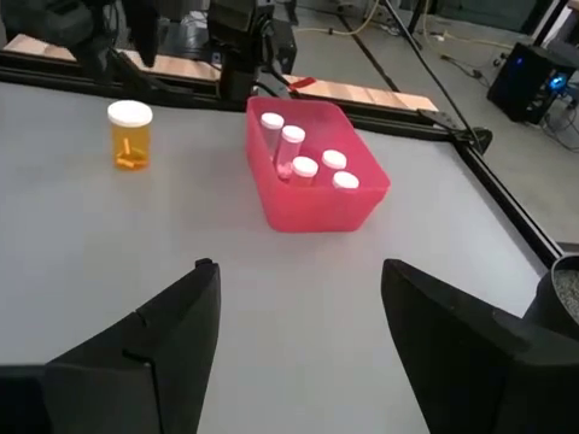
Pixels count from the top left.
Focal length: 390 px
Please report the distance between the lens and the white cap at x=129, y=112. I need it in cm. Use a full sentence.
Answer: The camera sees the white cap at x=129, y=112 at a depth of 40.6 centimetres.
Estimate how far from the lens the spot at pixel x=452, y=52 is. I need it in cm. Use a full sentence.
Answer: The spot at pixel x=452, y=52 has a depth from the camera of 395.6 centimetres.
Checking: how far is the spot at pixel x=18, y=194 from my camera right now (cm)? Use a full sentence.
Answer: The distance from the camera to the spot at pixel x=18, y=194 is 37.1 centimetres.
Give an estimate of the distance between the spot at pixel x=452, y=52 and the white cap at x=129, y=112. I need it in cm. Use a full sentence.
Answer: A straight line from the spot at pixel x=452, y=52 to the white cap at x=129, y=112 would be 426.1 centimetres long.
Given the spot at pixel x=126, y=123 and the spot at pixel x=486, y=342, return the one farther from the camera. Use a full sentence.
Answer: Of the spot at pixel x=126, y=123 and the spot at pixel x=486, y=342, the one farther from the camera is the spot at pixel x=126, y=123.
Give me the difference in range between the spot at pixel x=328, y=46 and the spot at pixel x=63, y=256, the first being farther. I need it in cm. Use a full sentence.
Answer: How much farther the spot at pixel x=328, y=46 is than the spot at pixel x=63, y=256 from the camera: 298.6 centimetres.
